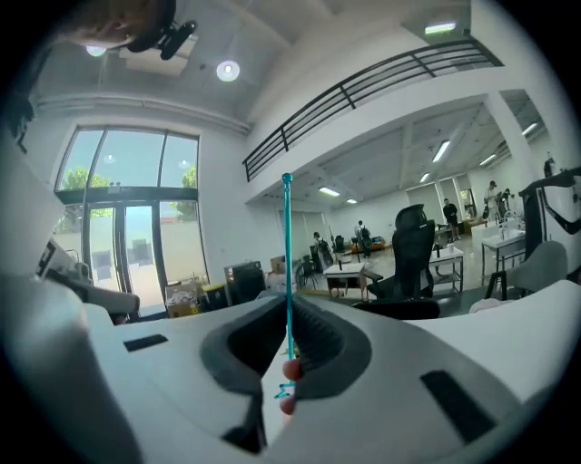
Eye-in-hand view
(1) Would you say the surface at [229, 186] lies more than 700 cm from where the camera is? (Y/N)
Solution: N.
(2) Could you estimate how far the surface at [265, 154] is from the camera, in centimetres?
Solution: 309 cm.
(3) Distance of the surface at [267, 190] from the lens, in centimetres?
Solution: 308 cm.
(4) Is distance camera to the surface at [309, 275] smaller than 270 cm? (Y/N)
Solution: N.
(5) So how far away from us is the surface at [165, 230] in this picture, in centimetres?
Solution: 237 cm.
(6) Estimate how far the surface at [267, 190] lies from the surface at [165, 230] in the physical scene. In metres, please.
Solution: 2.47 m.
